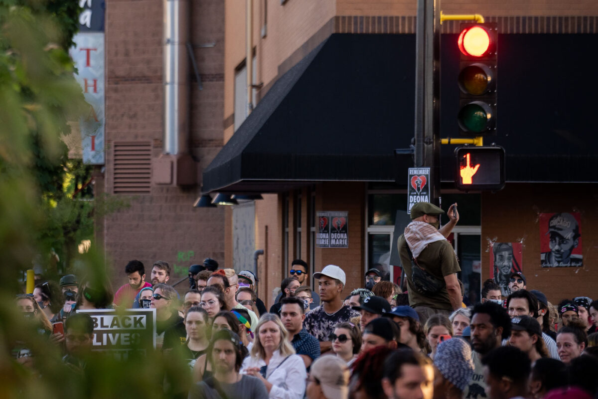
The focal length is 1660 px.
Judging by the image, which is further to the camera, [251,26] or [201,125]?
[201,125]

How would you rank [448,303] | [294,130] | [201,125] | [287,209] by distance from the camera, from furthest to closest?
[201,125]
[287,209]
[294,130]
[448,303]

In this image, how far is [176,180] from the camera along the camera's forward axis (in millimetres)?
58344

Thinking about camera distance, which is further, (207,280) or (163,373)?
(207,280)

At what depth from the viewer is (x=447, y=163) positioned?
1016 inches

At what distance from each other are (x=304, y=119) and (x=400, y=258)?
34.1ft

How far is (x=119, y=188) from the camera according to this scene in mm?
61406

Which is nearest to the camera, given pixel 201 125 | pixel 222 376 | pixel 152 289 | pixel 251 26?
pixel 222 376

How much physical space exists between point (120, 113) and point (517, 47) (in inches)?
1382

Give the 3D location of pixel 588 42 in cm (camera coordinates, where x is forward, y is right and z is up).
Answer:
(2675, 468, 253)

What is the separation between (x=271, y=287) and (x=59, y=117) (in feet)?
127

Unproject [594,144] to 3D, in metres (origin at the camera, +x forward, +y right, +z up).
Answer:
(25.23, 4.50, 0.83)

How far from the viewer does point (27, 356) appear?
2496 mm

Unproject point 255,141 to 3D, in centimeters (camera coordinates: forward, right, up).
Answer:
(2711, -71, 94)

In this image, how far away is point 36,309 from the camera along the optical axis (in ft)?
9.20

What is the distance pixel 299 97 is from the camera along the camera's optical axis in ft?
89.7

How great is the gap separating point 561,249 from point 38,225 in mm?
25103

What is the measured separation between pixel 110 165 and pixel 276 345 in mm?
48067

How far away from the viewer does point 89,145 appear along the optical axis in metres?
65.4

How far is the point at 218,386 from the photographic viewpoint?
17.7 feet

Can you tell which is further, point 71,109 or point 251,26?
point 251,26

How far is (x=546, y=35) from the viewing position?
27.1 meters

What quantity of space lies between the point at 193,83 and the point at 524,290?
4500 cm
